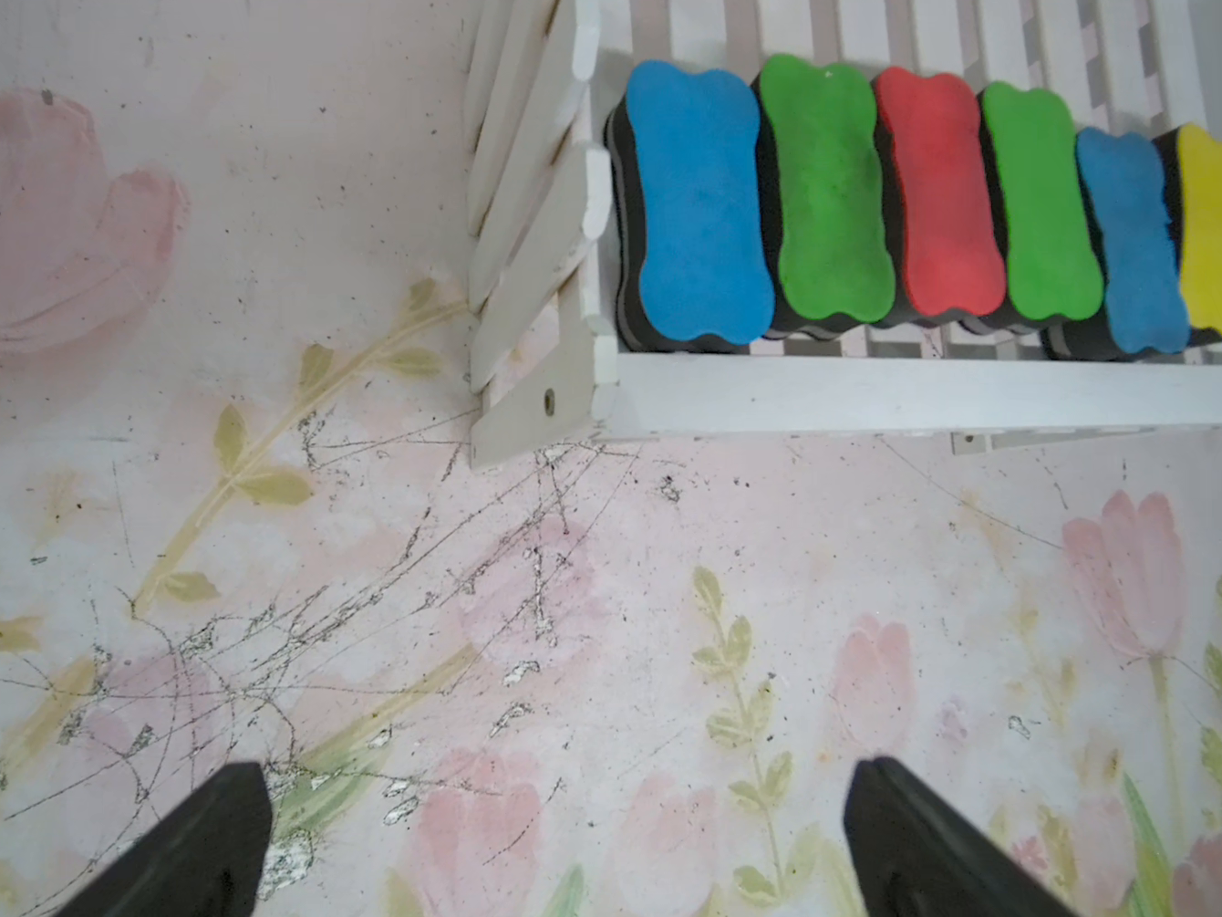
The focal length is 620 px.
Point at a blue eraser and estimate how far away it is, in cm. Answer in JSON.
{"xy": [682, 130], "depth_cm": 16.0}
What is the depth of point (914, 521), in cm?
35.2
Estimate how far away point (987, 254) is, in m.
0.182
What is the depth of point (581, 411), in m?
0.133
